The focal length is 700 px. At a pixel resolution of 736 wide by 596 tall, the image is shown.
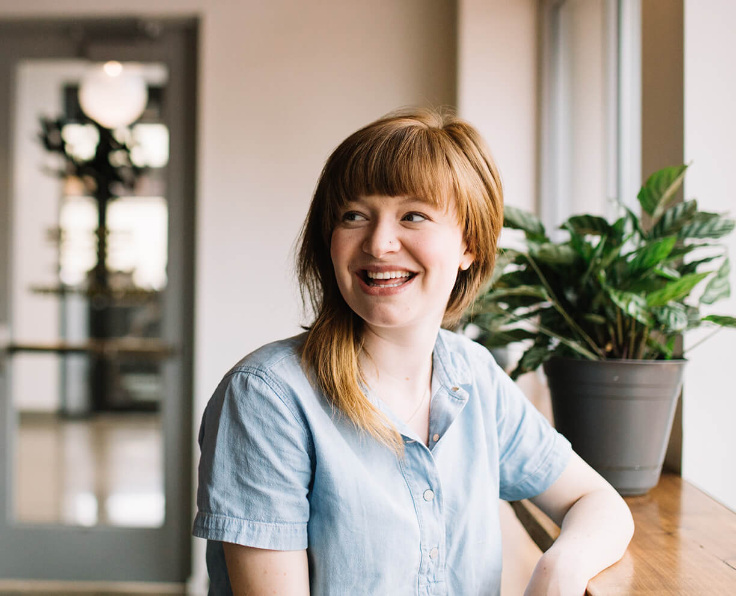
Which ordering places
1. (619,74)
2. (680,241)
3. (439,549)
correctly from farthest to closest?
(619,74), (680,241), (439,549)

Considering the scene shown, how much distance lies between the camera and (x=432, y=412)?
1032 mm

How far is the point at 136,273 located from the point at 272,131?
92cm

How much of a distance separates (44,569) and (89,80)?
2277 millimetres

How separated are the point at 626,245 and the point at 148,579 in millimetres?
2624

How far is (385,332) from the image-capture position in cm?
102

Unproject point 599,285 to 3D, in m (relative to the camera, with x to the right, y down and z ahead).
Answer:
(0.41, -0.02, 1.25)

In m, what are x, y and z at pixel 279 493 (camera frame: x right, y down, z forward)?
(-0.11, 0.25, 0.88)

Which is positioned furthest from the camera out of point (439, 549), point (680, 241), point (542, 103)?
point (542, 103)

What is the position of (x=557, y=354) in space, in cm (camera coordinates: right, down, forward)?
(35, 11, 129)

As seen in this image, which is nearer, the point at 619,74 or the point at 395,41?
the point at 619,74

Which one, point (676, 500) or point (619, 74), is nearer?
point (676, 500)

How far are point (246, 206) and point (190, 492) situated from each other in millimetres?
1337

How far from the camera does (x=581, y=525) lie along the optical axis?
0.97 m

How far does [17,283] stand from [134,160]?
31.1 inches

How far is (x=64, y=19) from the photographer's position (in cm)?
307

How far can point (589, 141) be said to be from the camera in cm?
254

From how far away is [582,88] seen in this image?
2.60 meters

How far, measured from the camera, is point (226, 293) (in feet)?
10.0

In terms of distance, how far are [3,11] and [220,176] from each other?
1.20m

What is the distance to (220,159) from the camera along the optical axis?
9.97ft

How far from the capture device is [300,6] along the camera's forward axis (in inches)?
119

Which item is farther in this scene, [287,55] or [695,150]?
[287,55]
